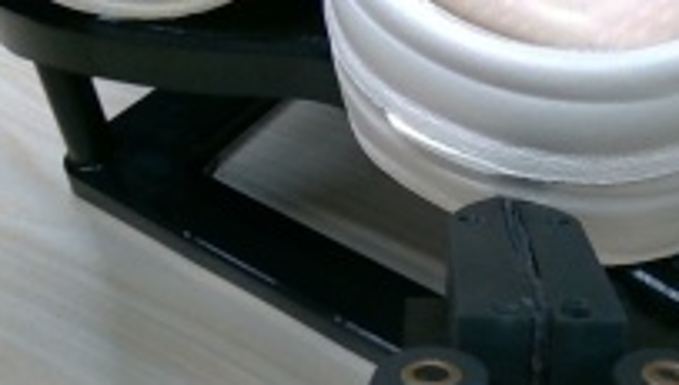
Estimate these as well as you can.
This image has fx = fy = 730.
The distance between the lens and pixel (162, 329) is 10 in.
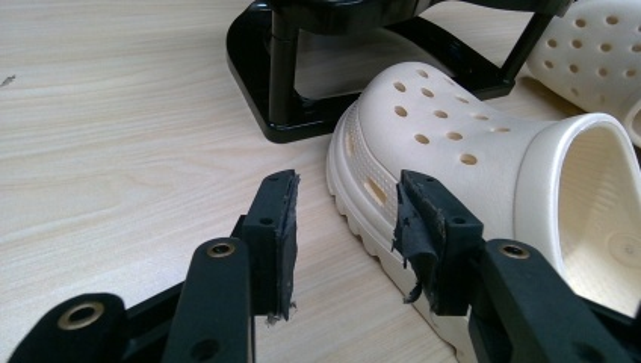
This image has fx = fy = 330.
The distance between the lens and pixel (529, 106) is 13 in.
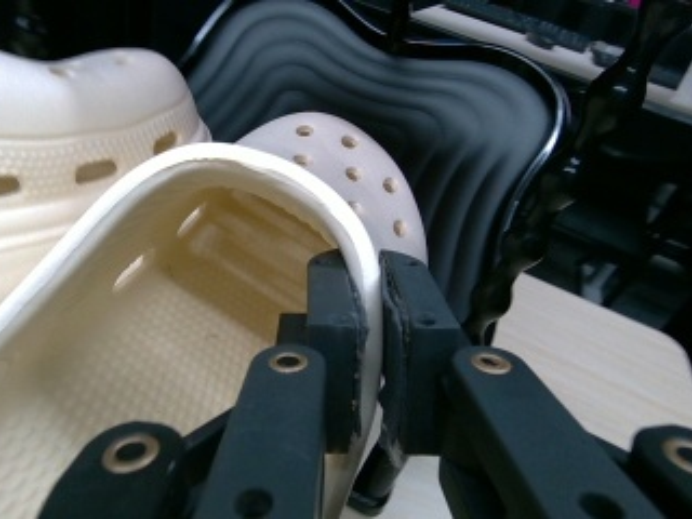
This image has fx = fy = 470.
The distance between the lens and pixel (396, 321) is 3 in.
